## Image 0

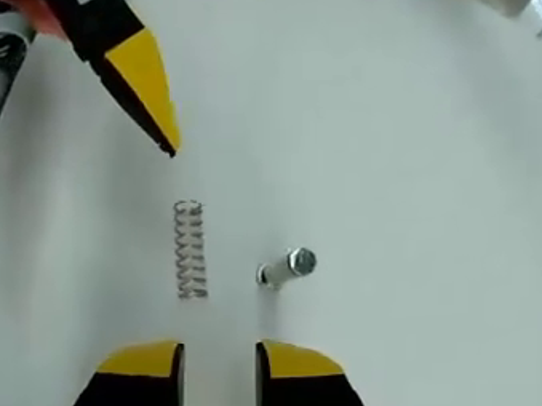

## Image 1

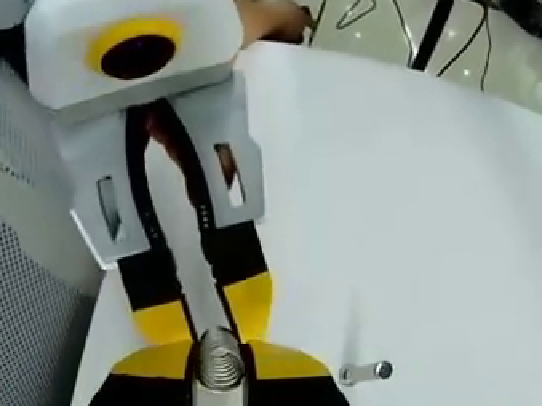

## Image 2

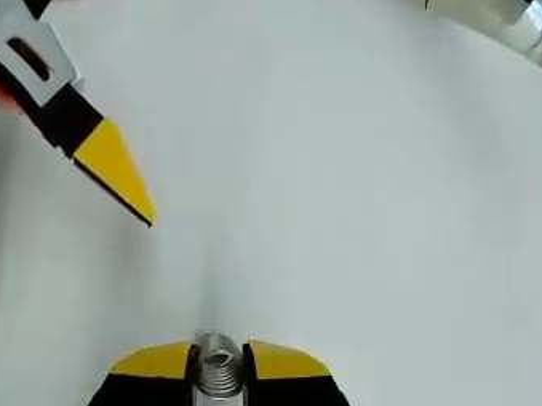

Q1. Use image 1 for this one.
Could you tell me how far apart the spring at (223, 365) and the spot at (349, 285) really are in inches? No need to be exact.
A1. 7

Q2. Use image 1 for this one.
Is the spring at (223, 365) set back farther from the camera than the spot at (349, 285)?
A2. No.

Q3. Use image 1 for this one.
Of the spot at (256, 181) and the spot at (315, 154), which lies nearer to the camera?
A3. spot at (256, 181)

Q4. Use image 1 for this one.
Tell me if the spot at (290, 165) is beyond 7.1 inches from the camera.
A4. Yes.

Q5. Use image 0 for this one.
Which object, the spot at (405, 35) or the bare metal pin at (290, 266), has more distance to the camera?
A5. spot at (405, 35)

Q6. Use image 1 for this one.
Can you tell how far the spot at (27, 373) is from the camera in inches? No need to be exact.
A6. 7

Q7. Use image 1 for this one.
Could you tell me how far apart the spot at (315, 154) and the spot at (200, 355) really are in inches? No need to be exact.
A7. 10

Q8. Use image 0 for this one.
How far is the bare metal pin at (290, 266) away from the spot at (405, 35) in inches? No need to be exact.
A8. 11

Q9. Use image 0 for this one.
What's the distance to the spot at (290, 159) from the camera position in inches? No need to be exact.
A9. 8

